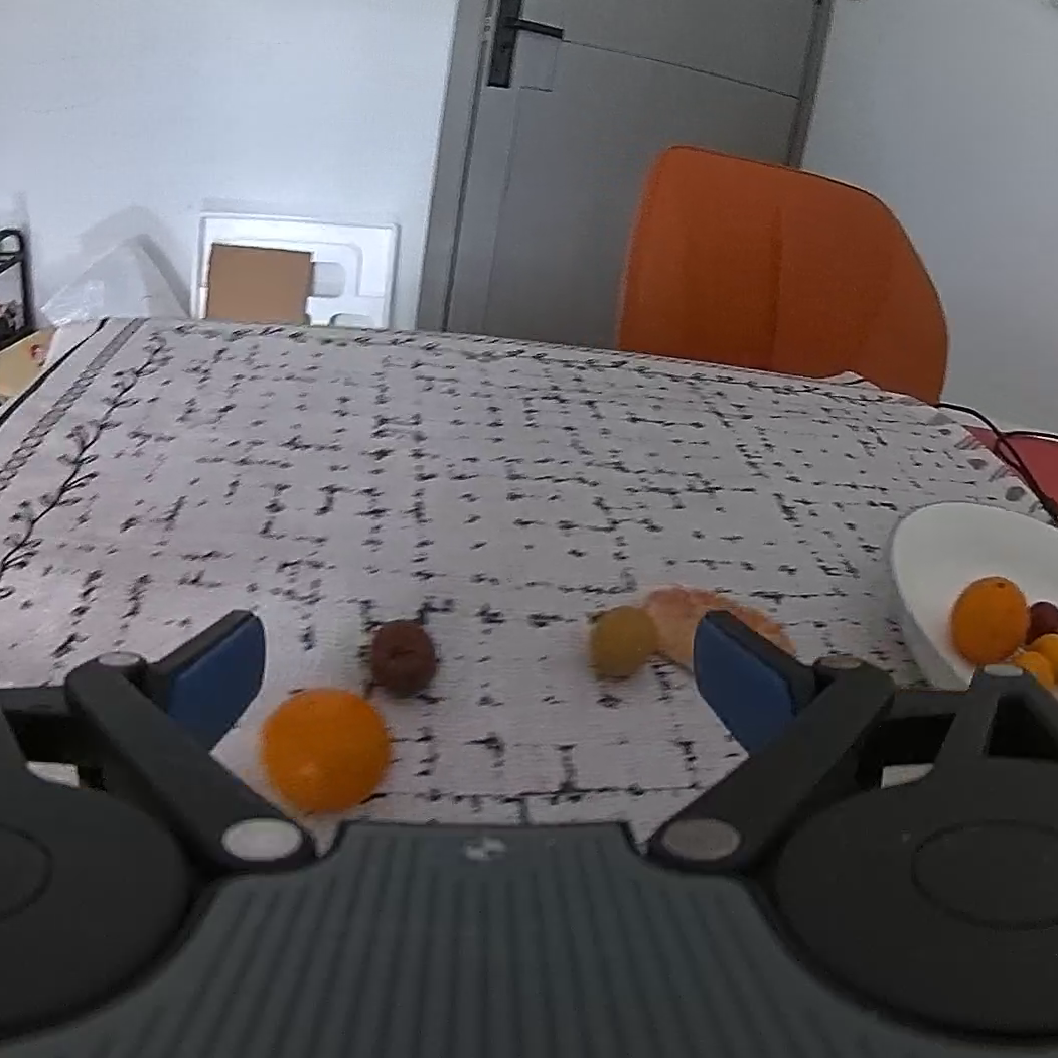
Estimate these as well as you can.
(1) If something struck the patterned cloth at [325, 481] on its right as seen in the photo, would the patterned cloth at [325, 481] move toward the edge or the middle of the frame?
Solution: the edge
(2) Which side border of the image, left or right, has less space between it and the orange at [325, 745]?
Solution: left
